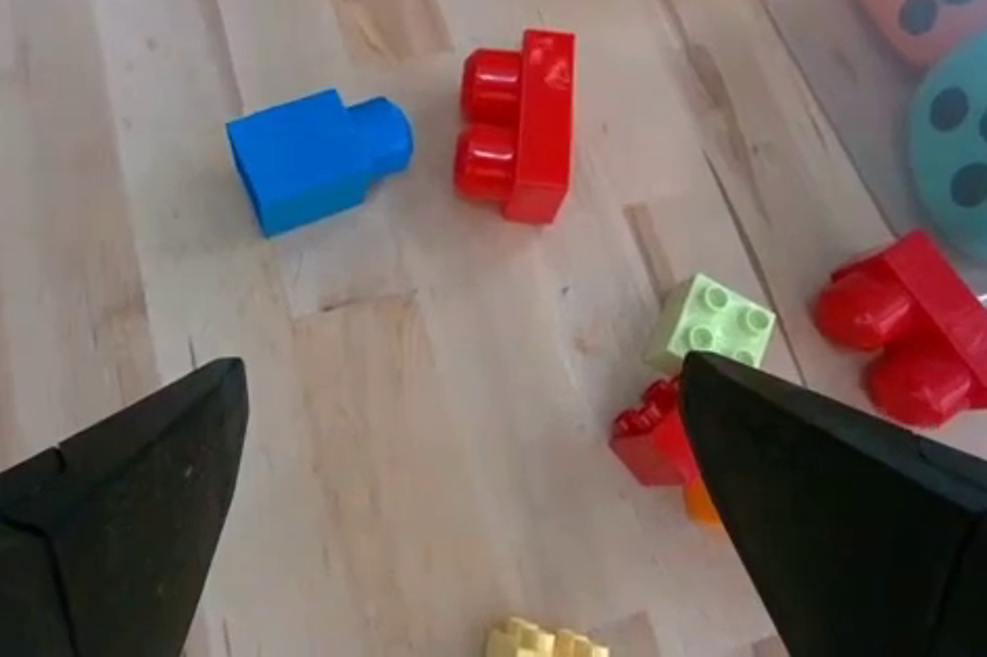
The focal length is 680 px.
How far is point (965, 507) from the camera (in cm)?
6.0
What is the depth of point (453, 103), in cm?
26.6
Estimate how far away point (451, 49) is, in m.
0.274
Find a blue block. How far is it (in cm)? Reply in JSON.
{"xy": [311, 159], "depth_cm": 21.7}
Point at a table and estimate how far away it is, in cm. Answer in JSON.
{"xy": [23, 199], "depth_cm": 23.2}
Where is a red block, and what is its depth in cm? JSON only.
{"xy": [520, 124], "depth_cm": 23.2}
